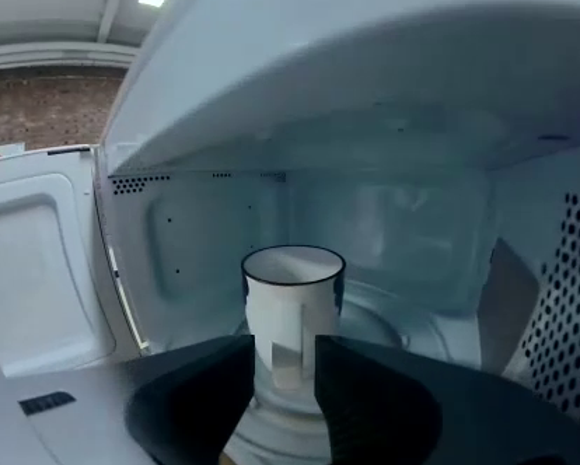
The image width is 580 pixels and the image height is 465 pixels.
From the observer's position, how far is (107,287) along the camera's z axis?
7.28 inches

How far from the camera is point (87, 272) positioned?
0.165 metres

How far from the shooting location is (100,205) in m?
0.172

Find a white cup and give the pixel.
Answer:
(293,293)

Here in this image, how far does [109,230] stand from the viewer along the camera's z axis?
0.182 m

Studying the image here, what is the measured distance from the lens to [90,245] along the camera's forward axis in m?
0.167

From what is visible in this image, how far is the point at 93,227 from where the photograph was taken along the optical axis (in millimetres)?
168

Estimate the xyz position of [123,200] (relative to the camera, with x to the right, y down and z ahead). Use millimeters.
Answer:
(-175, -33, 188)

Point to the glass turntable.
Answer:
[412, 335]

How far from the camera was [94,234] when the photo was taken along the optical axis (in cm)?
17.0

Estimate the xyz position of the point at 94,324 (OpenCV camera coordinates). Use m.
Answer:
(-0.215, 0.102, 0.173)

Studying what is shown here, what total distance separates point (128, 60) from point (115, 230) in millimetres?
2861

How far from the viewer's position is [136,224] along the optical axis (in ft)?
0.665
